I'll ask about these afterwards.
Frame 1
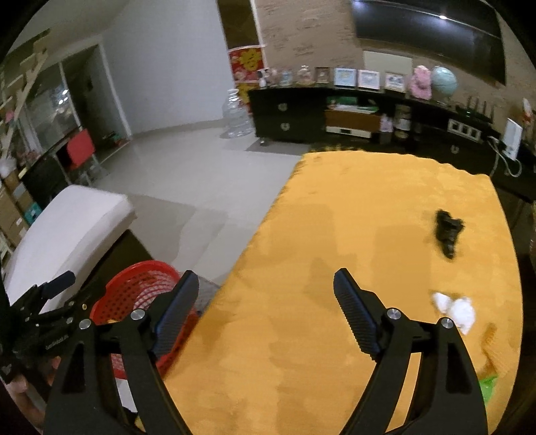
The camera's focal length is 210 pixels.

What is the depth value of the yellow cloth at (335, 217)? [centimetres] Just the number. 32.5
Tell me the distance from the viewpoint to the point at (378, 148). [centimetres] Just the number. 110.6
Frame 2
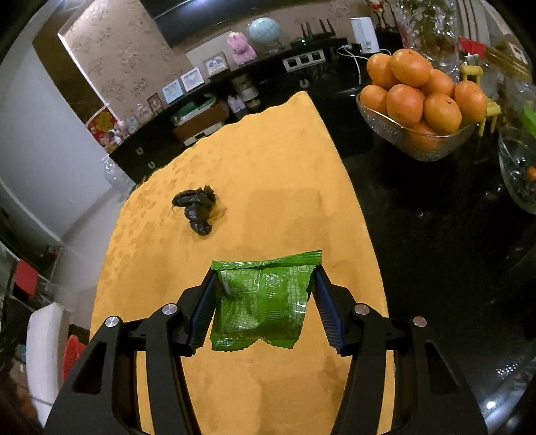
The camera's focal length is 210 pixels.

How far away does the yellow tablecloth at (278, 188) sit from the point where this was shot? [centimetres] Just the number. 27.3
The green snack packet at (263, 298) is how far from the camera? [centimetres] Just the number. 9.9
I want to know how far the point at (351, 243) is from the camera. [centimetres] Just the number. 18.3
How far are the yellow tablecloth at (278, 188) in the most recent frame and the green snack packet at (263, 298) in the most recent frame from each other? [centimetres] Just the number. 19.3
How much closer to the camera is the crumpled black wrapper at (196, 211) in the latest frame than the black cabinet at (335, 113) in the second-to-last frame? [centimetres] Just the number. 83.9
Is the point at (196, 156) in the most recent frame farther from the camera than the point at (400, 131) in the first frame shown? no
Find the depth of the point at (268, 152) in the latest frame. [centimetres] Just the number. 33.4
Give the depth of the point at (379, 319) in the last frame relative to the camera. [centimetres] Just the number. 6.8
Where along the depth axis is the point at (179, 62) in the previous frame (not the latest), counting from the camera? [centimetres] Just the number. 160.0
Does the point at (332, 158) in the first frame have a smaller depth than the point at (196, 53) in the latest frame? yes
